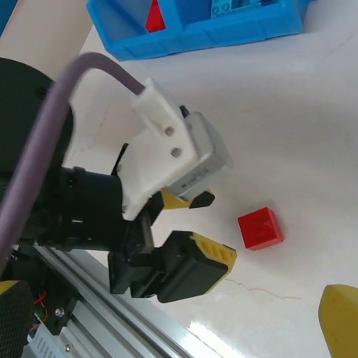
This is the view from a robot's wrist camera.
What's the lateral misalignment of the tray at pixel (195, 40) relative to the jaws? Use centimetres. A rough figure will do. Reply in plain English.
For the fingers to line up with the tray at pixel (195, 40), the hand should shift 3 centimetres right.

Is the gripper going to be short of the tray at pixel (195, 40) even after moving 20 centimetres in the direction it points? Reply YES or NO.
YES.

